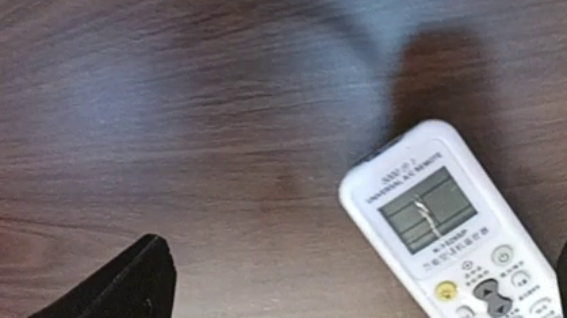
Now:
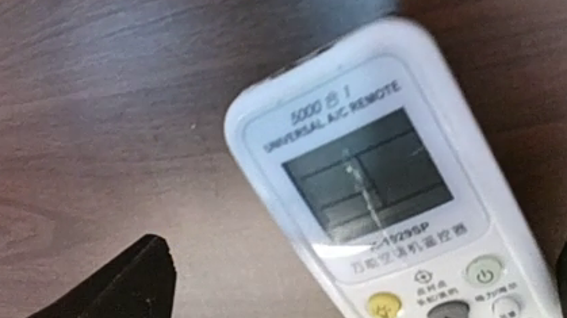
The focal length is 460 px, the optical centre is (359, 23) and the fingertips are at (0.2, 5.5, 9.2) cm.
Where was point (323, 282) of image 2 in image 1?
[406, 281]
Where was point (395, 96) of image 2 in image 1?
[440, 160]
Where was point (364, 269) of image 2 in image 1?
[432, 267]
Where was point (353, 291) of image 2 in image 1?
[426, 284]
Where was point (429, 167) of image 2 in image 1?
[462, 196]
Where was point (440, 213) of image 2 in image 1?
[471, 222]
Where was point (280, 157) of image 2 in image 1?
[377, 205]
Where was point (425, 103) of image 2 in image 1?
[456, 162]
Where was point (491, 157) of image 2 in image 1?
[497, 190]
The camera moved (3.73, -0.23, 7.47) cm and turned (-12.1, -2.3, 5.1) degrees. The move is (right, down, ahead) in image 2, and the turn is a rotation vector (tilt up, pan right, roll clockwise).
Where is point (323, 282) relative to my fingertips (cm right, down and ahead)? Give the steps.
Same point in image 1: (406, 281)
Lens distortion: too large to triangulate
Depth ~ 9.5 cm
Right of the camera ~ -0.8 cm
Down from the camera ~ 6.0 cm
Offset = (right, down, depth) - fingertips = (-0.8, 6.0, 9.5) - (0.2, 5.5, 9.2) = (-1.0, 0.5, 0.3) cm
Would the fingertips close on that exact spot? yes
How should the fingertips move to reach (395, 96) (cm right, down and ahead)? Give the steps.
Same point in image 1: (440, 160)
Lens distortion: too large to triangulate
Depth ~ 8.7 cm
Right of the camera = (x - centre x) * depth / focal length = (395 - 359) * 8.7 / 460 = 0.7 cm
Down from the camera = (y - centre y) * depth / focal length = (96 - 23) * 8.7 / 460 = 1.4 cm
Offset = (right, down, depth) - fingertips = (0.7, 1.4, 8.7) - (0.2, 5.5, 9.2) = (0.5, -4.1, -0.5) cm
Would the fingertips close on that exact spot? no
